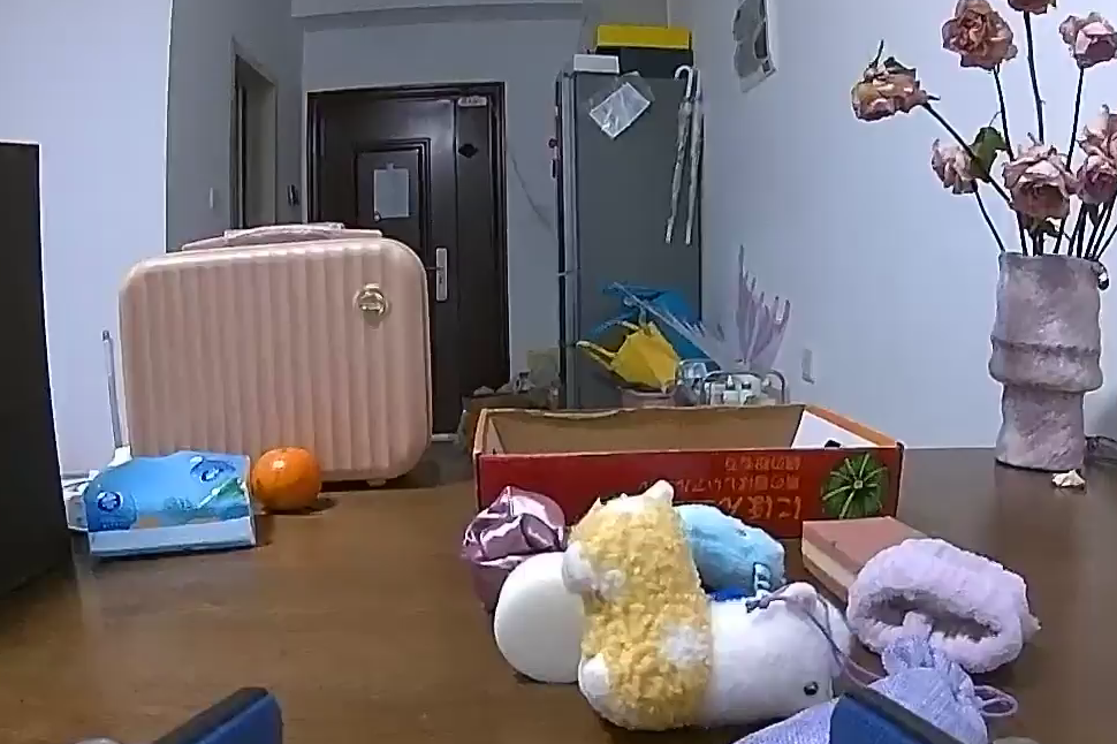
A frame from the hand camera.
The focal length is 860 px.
Estimate the actual length of the yellow plush near (643, 672). (in mm) Number only.
101
